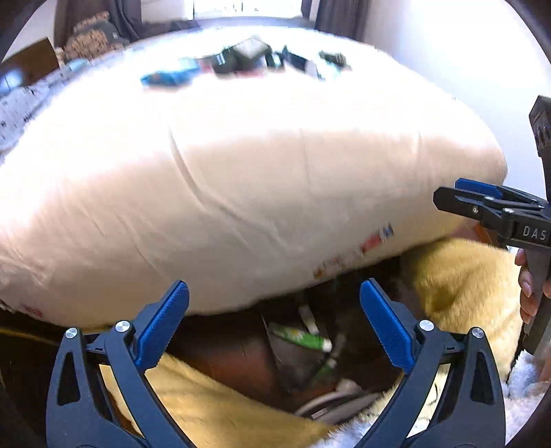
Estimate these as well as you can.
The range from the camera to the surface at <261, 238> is 16.9 centimeters.
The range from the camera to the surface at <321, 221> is 17.8 centimeters.
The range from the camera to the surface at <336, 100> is 17.5 centimeters.
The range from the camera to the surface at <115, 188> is 11.8 centimeters.
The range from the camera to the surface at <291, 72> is 21.9 centimeters.
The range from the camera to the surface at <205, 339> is 42.1 centimeters.
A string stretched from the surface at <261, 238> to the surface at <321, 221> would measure 5.3 centimeters.
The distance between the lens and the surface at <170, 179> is 12.9 centimeters.
